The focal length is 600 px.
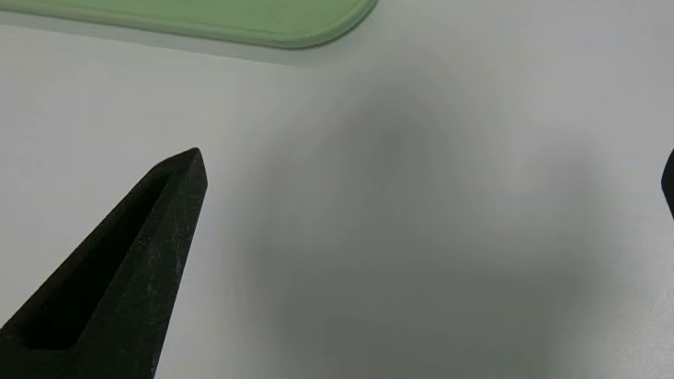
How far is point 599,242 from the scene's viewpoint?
18.9 centimetres

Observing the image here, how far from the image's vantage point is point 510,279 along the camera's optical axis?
193 mm

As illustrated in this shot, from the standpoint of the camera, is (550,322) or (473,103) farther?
(473,103)

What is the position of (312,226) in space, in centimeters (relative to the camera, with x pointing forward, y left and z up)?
(21.6, 0.9, -1.3)

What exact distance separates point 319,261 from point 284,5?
103 millimetres

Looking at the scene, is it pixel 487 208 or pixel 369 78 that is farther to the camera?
pixel 369 78

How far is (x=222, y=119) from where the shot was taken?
0.236 m

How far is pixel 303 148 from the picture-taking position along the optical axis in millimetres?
224

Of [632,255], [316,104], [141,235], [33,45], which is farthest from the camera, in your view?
[33,45]

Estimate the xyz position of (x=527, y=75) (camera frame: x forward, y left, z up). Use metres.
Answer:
(0.208, -0.068, 0.040)

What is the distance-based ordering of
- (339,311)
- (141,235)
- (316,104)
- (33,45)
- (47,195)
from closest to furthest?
(141,235) → (339,311) → (316,104) → (47,195) → (33,45)

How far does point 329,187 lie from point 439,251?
4.6cm

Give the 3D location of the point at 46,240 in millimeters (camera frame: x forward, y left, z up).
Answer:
(244, 114, -20)

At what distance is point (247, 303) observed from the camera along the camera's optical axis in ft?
0.707

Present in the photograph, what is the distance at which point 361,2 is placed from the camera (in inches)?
8.94

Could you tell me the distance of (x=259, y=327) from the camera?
0.212 meters

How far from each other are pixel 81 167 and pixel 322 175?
10.1cm

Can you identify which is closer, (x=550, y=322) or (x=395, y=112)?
(x=550, y=322)

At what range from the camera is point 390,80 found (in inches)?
8.71

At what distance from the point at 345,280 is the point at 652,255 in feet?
0.333

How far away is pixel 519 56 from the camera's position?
0.690ft

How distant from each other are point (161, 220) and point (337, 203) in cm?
12.1

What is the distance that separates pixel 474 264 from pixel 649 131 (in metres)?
0.074
